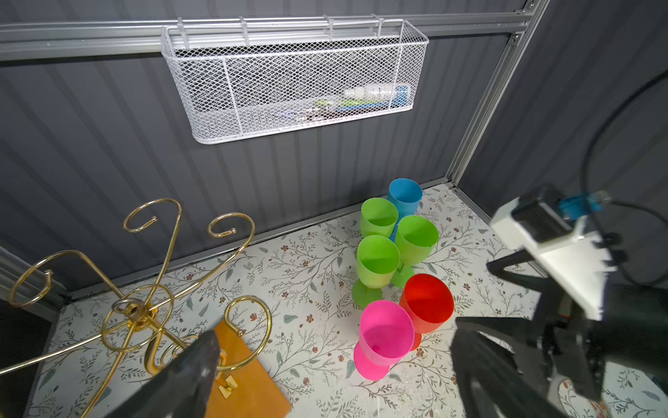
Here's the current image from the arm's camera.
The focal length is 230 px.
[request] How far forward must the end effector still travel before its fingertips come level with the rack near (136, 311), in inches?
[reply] 3.6 inches.
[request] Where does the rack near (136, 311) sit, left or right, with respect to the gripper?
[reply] Left.
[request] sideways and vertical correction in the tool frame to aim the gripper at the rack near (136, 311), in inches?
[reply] 7.0 inches left, 3.3 inches down.
